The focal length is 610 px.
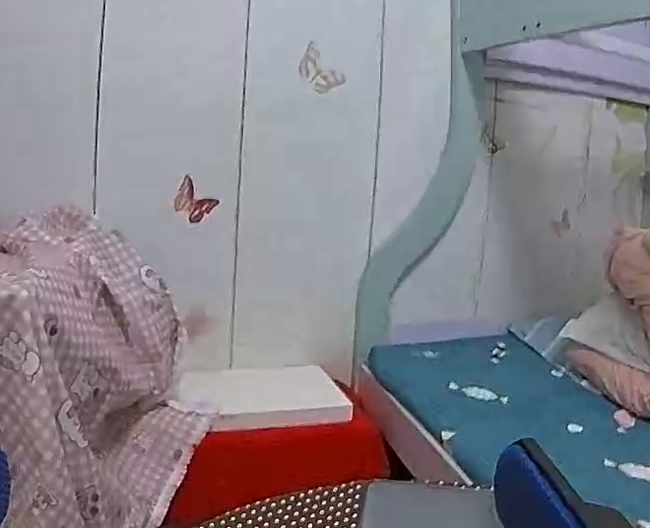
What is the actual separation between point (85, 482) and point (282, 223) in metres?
0.977

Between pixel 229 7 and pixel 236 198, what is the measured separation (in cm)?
53.9

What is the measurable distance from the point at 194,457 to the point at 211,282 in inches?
20.30

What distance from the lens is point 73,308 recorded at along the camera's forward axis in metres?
0.994

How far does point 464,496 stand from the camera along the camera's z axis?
1.619 ft

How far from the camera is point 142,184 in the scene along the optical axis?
157.9 cm

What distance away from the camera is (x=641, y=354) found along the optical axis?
1.466m

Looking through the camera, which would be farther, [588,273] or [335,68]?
[588,273]

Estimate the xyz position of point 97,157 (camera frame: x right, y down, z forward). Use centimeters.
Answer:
(-60.4, -29.1, 152.7)

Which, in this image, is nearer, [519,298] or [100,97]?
[100,97]

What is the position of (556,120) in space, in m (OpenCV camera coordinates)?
(0.794, -0.481, 1.909)

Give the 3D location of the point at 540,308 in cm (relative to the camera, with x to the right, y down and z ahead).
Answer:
(75.6, 15.2, 202.2)

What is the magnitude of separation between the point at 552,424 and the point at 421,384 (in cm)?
38.0

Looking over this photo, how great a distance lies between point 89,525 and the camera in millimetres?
916

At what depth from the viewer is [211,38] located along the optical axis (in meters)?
1.554

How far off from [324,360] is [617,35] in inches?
60.97

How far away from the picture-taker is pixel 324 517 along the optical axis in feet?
1.836

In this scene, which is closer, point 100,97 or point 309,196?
point 100,97

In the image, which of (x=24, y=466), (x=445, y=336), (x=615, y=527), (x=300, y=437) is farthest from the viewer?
(x=445, y=336)

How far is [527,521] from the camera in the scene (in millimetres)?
100

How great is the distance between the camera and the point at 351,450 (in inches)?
59.87

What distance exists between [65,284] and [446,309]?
1.252 m

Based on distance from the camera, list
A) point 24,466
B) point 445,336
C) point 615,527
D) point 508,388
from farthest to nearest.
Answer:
point 445,336
point 508,388
point 24,466
point 615,527
